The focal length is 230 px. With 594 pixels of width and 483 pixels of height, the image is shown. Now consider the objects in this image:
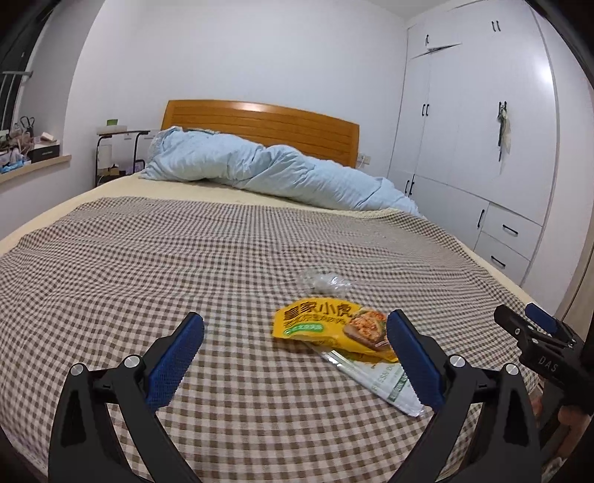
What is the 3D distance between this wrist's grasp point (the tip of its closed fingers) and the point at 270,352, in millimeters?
126

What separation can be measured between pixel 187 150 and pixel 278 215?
2.344 ft

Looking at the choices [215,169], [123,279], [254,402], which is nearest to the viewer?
[254,402]

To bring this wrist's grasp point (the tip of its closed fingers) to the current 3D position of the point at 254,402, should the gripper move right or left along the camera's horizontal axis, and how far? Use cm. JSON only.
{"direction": "left", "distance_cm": 3.5}

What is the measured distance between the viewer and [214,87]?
5.097ft

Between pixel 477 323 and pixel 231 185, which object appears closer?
pixel 477 323

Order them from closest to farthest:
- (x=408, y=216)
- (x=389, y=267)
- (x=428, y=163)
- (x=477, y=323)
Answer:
1. (x=477, y=323)
2. (x=389, y=267)
3. (x=408, y=216)
4. (x=428, y=163)

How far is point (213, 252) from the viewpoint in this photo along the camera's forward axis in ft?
1.40

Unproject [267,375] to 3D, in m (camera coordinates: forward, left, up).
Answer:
(0.199, 0.025, -0.122)

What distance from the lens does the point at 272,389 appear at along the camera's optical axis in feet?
0.61

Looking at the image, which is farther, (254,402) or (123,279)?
(123,279)

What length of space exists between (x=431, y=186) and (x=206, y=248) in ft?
5.88

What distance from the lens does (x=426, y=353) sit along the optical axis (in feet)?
0.24

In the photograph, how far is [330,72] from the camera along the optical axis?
166.0cm

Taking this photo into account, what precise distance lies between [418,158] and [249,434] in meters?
2.17

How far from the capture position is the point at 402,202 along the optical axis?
96.6 centimetres

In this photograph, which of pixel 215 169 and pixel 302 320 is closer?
pixel 302 320

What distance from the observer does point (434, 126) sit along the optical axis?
1.45 meters

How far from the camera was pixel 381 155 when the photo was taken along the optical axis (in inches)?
82.36

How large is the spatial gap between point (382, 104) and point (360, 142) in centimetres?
52.1

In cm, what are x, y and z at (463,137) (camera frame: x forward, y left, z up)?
(116.5, -122.7, 81.6)

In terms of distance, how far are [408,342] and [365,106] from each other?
2375 mm

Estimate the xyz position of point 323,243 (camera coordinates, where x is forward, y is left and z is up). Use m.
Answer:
(0.565, -0.075, 0.017)

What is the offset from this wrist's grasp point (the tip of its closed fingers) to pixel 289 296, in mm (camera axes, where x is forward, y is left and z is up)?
(206, 6, -34)

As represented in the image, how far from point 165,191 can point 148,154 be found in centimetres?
56.0

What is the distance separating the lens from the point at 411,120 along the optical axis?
173.4 cm

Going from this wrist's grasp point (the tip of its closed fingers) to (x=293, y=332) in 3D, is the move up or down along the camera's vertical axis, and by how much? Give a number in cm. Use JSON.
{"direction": "down", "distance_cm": 5.3}
